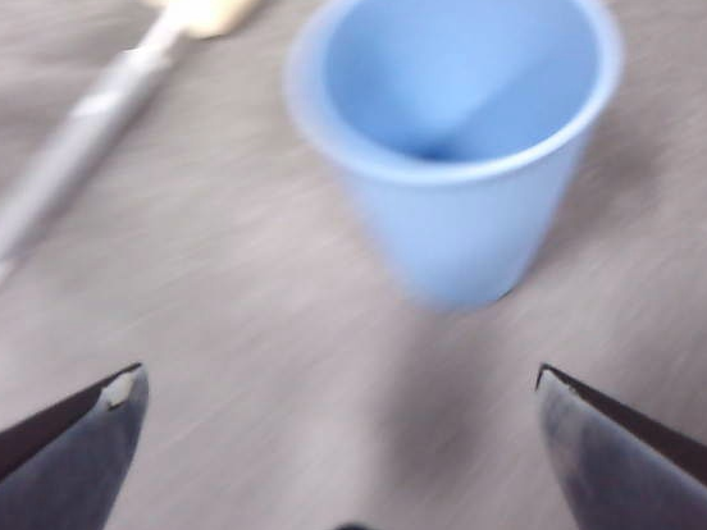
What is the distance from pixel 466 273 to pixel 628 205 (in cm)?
9.6

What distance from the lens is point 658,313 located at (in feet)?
0.72

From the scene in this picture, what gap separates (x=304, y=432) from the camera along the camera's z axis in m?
0.22

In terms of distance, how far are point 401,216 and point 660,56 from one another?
199 mm

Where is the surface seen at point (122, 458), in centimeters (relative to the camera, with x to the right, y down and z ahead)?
(-4.6, 3.9, 11.6)

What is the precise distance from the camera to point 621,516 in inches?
4.00

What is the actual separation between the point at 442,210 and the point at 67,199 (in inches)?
8.78

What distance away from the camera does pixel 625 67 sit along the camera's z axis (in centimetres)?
28.0

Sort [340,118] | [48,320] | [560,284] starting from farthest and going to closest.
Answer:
[48,320]
[560,284]
[340,118]

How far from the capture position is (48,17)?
0.37 m

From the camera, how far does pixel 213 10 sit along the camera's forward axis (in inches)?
12.84

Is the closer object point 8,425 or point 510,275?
point 510,275

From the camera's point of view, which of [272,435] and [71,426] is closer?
[71,426]

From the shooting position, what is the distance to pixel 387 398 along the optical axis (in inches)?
8.65

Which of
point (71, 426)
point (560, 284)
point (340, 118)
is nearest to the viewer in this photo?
point (71, 426)

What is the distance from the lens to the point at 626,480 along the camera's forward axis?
100 millimetres

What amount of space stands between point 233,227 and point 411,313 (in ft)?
0.31

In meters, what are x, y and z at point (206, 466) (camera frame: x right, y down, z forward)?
(-0.055, 0.076, 0.218)

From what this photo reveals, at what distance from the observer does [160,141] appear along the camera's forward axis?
0.993 feet

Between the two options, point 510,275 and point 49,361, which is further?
point 49,361

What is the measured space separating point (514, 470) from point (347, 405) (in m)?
0.06

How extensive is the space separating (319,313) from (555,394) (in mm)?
131

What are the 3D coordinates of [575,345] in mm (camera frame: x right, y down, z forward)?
(83, 30, 219)
